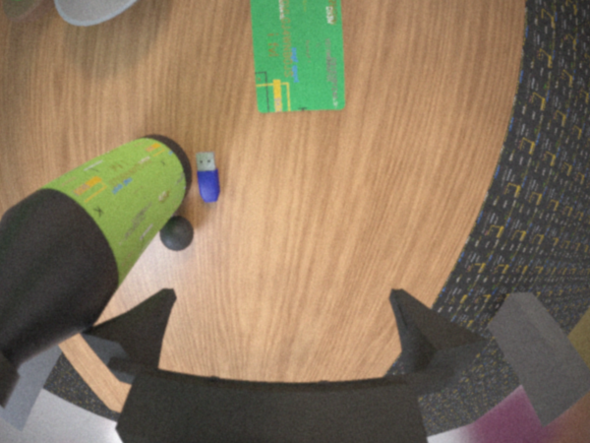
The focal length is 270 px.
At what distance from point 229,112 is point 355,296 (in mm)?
182

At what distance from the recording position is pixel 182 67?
0.136m

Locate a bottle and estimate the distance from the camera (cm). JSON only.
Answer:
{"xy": [71, 253], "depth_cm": 6.1}

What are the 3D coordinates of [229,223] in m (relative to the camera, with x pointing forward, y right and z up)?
(0.189, -0.048, -0.002)

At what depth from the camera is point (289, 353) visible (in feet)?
0.876

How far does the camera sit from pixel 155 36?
0.407 feet

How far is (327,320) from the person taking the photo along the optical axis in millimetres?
242

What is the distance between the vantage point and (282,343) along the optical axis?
10.11 inches

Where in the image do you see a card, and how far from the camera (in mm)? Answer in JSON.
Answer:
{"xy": [298, 48], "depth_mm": 135}

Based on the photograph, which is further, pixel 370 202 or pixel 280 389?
pixel 370 202

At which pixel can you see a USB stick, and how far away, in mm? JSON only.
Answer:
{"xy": [207, 176], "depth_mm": 163}

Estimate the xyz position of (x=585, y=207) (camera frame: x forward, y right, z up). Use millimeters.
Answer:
(1134, 2209, 114)

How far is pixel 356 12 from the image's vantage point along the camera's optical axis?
12.4 centimetres

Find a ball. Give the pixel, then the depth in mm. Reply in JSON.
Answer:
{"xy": [177, 233], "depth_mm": 165}

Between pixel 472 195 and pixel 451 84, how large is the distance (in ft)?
0.300

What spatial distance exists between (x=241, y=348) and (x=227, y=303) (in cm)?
7.0

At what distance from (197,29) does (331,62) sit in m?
0.086

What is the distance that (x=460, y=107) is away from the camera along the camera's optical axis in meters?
0.152

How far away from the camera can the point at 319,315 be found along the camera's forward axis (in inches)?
9.36

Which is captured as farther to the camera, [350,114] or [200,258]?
[200,258]

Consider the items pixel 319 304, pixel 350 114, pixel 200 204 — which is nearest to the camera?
pixel 350 114
